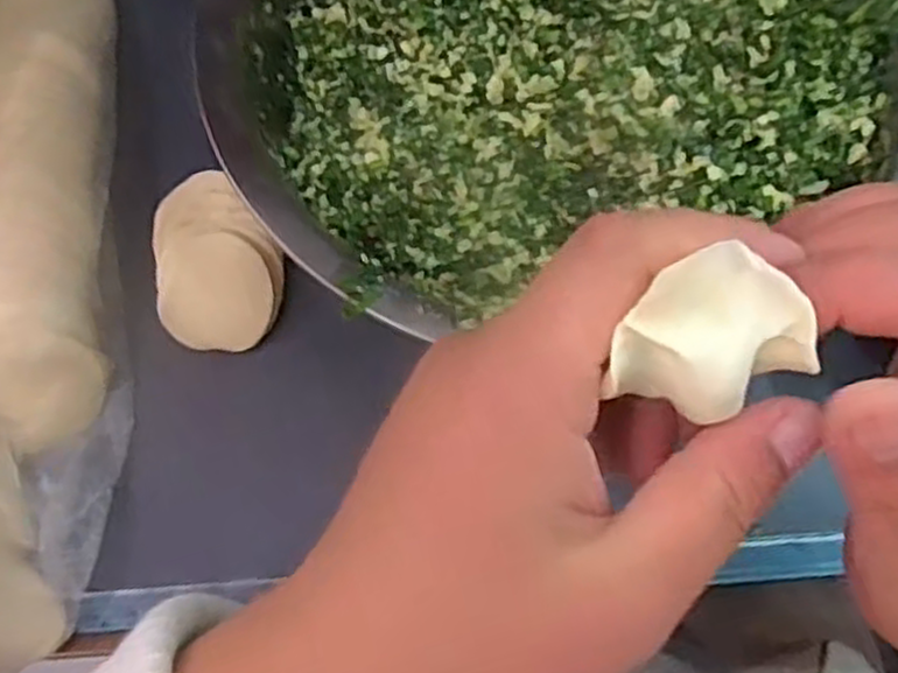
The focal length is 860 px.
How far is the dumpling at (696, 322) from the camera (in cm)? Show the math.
Endpoints: (612, 337), (818, 335)
Physical span ≈ 4.1 cm
Span in pixels = √((818 - 612)² + (337 - 335)²) = 206 px
Distance = focal length · physical span / span in pixels = 860 · 4.1 / 206 = 17.1 cm
